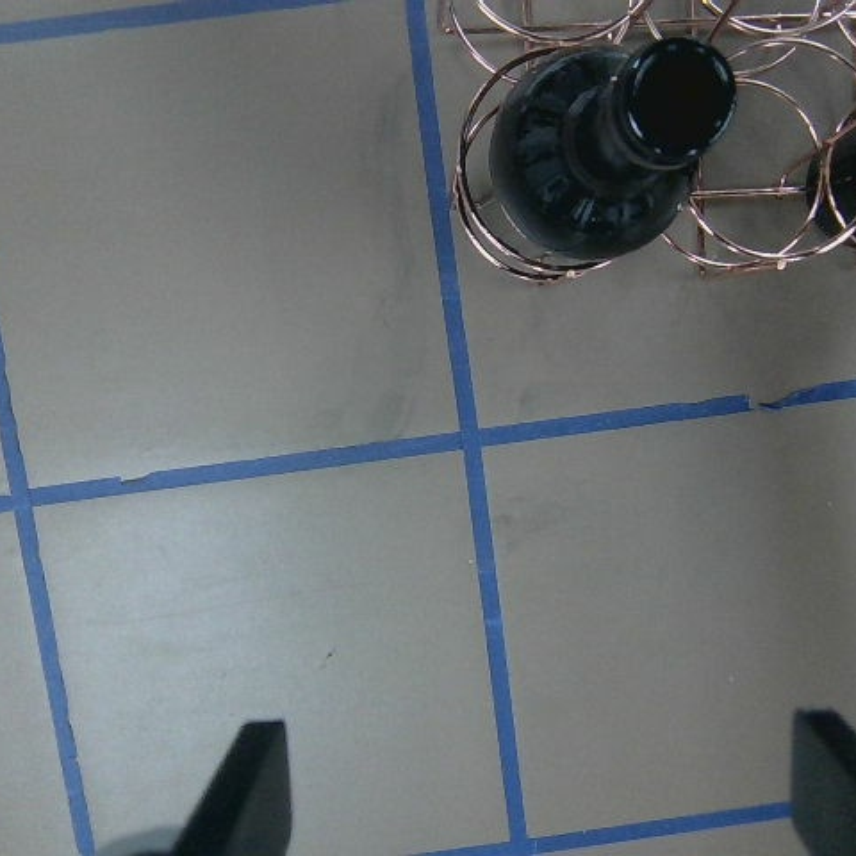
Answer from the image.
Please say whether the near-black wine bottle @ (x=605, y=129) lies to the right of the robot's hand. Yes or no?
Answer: yes
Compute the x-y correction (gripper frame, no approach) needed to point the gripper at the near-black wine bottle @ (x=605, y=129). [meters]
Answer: Right by 0.021 m, up by 0.129 m.
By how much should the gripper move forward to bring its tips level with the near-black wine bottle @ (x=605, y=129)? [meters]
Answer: Approx. 0.059 m.
